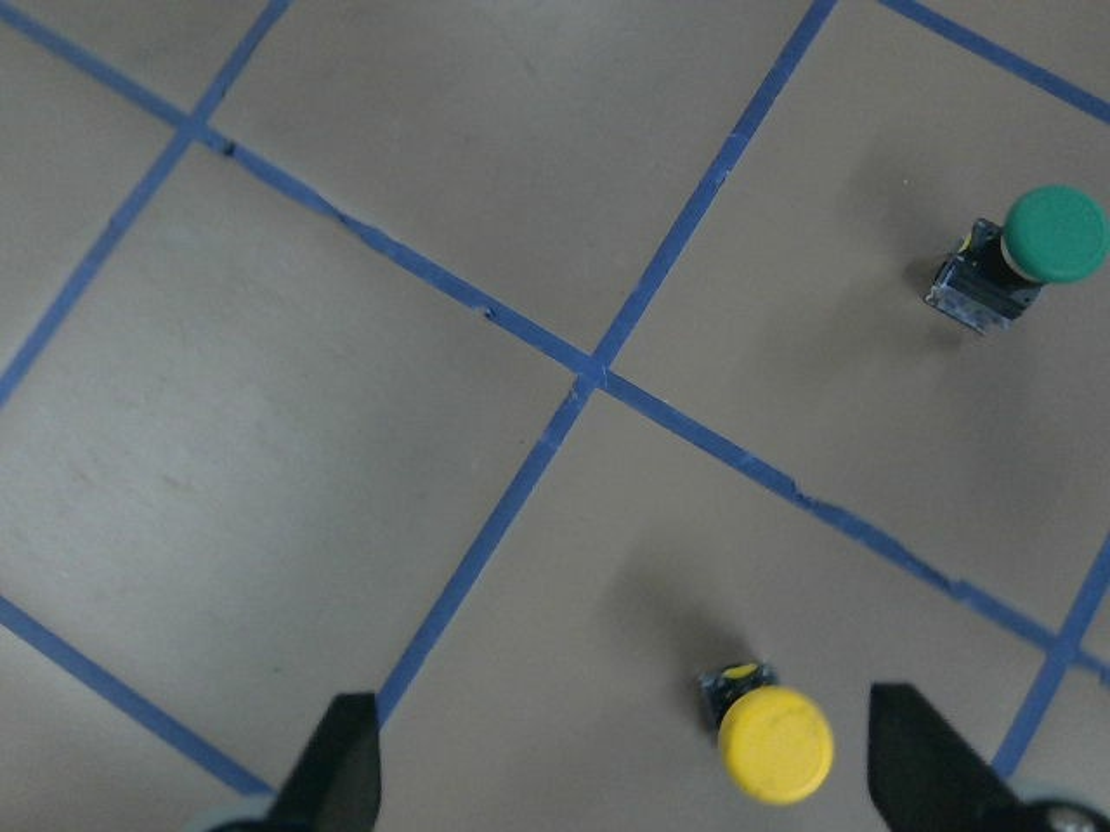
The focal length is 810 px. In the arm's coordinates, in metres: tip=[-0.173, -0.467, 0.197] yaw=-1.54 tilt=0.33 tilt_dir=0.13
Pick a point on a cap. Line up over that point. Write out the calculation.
Cap: at (776, 735)
Where the gripper would land: (605, 644)
Offset right in the picture ≈ 0.057 m
Offset up in the picture ≈ -0.028 m
Picture right, in the arm's axes = (cos(yaw), sin(yaw)) = (cos(-1.54), sin(-1.54)) = (0.031, -1.000)
Picture up, in the arm's axes = (-sin(yaw), cos(yaw)) = (1.000, 0.031)
Move = offset right * picture right + offset up * picture up = 0.057 * (0.031, -1.000) + (-0.028) * (1.000, 0.031) = (-0.026, -0.058) m
New position = tip + move = (-0.173, -0.467) + (-0.026, -0.058) = (-0.199, -0.525) m
Length of the move = sqrt((-0.026)^2 + (-0.058)^2) = 0.064 m
Lined up to begin with (within 0.02 m)? 0.064 >= 0.02, so no
